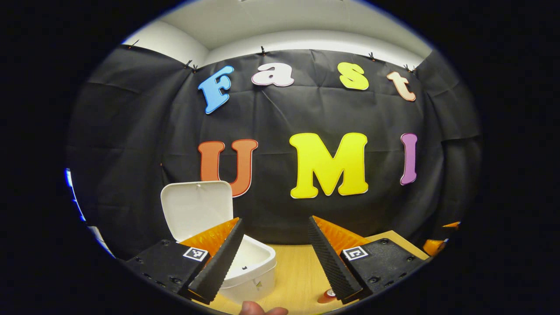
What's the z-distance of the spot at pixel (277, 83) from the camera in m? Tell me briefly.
0.615 m from the camera.
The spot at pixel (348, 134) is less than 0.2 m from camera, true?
Nope.
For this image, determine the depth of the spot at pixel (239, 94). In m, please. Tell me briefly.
Close to 0.635 m.
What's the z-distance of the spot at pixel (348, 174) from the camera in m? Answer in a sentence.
It's 0.530 m away.
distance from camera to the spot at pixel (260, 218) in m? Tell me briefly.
Roughly 0.576 m.
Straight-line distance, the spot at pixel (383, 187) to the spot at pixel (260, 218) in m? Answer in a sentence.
It's about 0.589 m.
